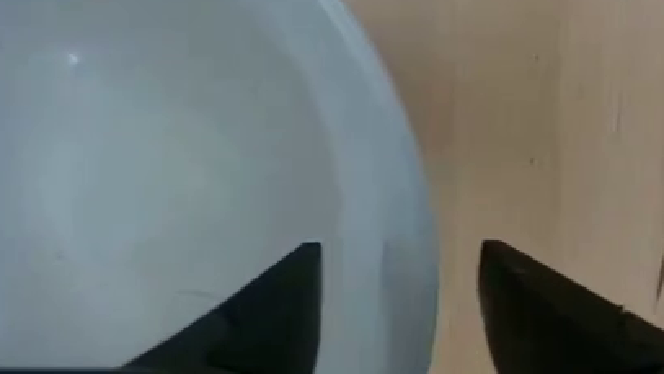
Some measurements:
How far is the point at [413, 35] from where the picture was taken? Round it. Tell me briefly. It's about 25 centimetres away.
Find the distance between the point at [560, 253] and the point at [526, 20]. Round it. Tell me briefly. 11 centimetres
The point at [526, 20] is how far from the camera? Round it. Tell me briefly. Roughly 24 centimetres from the viewpoint.
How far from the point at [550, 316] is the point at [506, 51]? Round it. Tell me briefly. ~20 centimetres
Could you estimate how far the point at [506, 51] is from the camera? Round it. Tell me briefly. 24 centimetres, roughly.
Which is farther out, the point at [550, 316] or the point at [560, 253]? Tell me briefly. I'd go with the point at [560, 253].
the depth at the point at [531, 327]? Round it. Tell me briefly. 8 centimetres from the camera.
